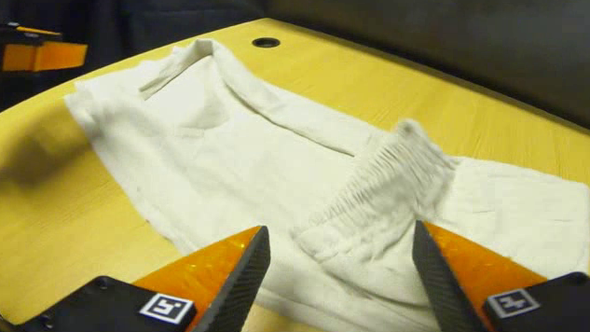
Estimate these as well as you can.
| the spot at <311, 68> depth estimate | 40.6 cm |
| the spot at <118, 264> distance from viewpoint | 19.2 cm |
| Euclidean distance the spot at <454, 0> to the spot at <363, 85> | 19.9 cm |
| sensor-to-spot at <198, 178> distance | 25.5 cm |
